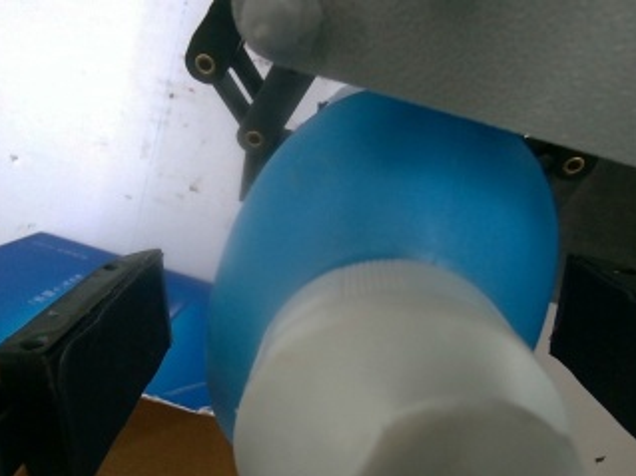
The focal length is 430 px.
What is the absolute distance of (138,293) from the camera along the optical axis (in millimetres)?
86

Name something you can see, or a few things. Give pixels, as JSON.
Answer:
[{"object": "white cap", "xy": [401, 389]}]

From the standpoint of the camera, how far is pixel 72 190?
37.1 centimetres

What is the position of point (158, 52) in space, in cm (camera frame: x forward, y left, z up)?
(33.8, 12.5, 14.6)

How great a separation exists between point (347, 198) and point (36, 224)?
394mm

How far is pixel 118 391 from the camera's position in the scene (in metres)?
0.078

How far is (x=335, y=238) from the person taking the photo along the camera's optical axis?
0.079 meters

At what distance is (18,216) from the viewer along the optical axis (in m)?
0.379

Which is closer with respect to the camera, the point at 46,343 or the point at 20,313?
the point at 46,343

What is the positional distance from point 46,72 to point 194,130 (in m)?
0.126

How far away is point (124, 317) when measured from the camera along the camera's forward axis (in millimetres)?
80

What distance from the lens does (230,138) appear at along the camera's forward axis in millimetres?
355

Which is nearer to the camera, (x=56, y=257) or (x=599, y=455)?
(x=56, y=257)

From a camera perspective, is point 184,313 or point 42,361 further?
point 184,313

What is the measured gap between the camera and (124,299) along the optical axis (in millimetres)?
80

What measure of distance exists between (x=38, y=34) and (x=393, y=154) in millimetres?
376

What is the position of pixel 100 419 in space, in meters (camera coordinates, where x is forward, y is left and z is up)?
(0.072, 0.036, -0.030)

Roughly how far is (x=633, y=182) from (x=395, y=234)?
1.651 ft
